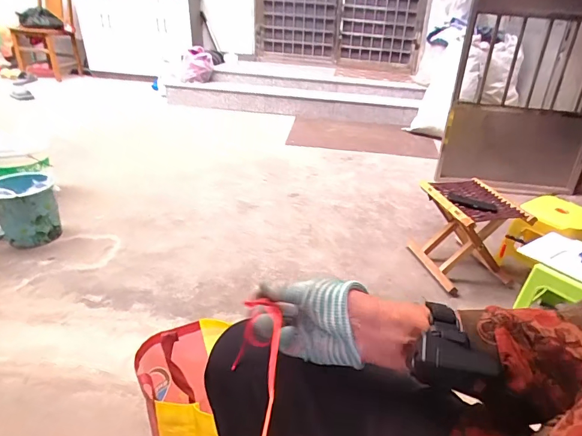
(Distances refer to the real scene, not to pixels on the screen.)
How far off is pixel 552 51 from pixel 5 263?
2.699m

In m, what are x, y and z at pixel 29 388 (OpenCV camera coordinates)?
(-0.596, 0.394, 0.954)

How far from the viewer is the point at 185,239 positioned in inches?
63.90

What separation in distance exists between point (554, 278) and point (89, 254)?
5.080 ft

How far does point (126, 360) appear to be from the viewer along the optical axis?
106.6cm

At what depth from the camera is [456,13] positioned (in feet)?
7.625

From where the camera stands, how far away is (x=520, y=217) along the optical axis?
119.9 cm

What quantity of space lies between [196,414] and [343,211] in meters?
1.326

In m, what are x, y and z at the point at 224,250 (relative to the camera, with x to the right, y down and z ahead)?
(-0.250, 0.126, 1.524)

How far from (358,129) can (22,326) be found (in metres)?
2.067

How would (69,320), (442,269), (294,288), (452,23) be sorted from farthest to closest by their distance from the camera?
(452,23) → (442,269) → (69,320) → (294,288)

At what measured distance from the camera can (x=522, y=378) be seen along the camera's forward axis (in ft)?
1.028

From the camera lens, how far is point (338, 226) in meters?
1.727

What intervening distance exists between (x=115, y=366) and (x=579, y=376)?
1.050 m

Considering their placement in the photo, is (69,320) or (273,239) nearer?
(69,320)

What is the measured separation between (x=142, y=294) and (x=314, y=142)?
1.584 m

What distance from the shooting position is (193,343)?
29.96 inches

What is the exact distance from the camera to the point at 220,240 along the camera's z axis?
5.192ft

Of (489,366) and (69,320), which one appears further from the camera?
(69,320)

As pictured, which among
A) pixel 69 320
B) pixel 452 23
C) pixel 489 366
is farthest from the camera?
pixel 452 23

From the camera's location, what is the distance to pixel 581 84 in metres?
1.857

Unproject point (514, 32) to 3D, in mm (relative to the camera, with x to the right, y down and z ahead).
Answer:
(1346, -1120, 2226)
